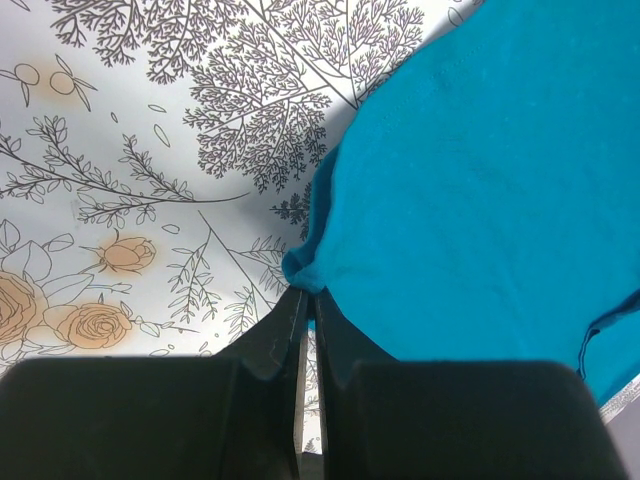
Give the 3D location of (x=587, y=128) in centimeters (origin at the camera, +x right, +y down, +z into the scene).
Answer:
(16.1, -6.7, 22.6)

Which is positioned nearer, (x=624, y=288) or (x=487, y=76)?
(x=487, y=76)

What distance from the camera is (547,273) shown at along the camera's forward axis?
0.891ft

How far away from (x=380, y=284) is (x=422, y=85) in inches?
3.88

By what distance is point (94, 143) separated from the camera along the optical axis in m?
0.134

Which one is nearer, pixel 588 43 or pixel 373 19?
pixel 373 19

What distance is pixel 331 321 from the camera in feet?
0.334

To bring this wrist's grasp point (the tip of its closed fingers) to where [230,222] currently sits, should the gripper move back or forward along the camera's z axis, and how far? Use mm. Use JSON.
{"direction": "forward", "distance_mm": 22}

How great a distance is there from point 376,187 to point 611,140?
6.70 inches

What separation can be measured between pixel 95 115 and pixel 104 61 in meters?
0.018

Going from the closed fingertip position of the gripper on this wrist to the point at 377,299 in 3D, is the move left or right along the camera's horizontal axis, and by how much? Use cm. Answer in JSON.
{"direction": "right", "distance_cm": 3.7}

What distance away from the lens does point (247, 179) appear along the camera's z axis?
6.44 inches

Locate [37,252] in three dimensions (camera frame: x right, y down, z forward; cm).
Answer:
(-10.3, 0.3, 14.5)

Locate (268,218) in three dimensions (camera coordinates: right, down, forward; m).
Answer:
(-0.020, -0.011, 0.178)

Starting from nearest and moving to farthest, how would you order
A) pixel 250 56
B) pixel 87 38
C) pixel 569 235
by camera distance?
pixel 87 38 < pixel 250 56 < pixel 569 235

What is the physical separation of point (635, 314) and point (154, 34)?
0.424 m

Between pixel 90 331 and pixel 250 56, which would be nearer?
pixel 250 56

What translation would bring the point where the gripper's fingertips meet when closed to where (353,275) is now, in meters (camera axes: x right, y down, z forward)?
(0.022, -0.002, 0.047)

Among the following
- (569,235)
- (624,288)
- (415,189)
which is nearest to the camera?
(415,189)

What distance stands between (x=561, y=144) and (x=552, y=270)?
0.094 meters

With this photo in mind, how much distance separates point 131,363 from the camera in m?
0.033

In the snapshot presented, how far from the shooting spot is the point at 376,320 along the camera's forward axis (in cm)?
22.1

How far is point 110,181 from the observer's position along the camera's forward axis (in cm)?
14.3

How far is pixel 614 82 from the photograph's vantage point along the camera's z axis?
216 millimetres

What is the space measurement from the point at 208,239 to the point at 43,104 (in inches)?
2.98

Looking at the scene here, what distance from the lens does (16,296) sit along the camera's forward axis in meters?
0.151

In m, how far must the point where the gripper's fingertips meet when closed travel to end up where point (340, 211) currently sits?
0.042
